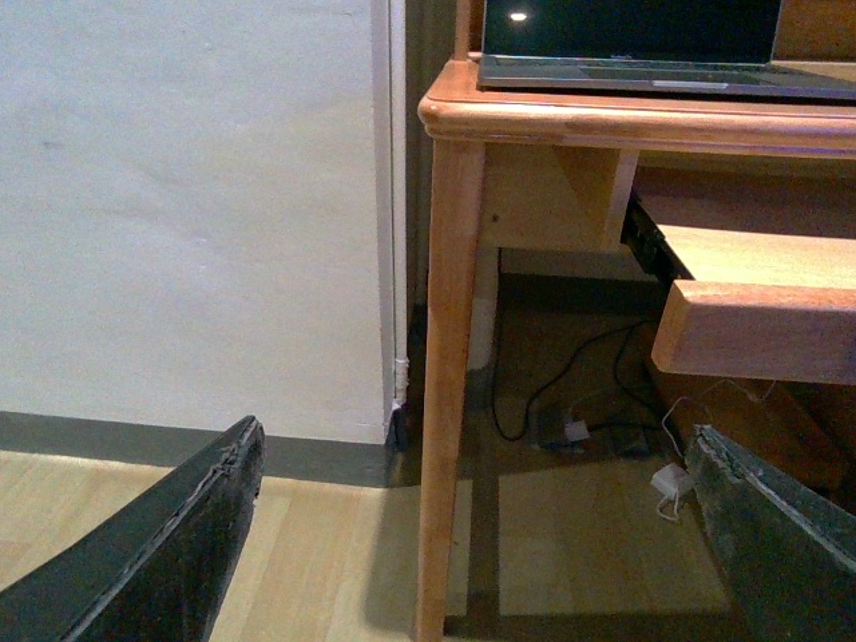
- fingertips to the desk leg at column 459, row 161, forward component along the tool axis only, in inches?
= 12.8
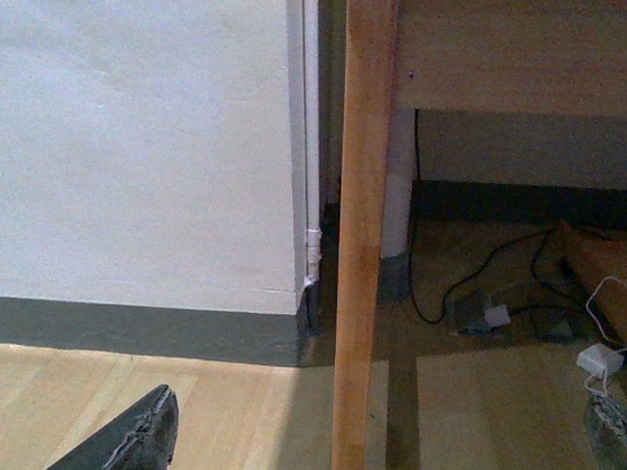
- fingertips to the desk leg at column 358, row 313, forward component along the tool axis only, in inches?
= 13.8
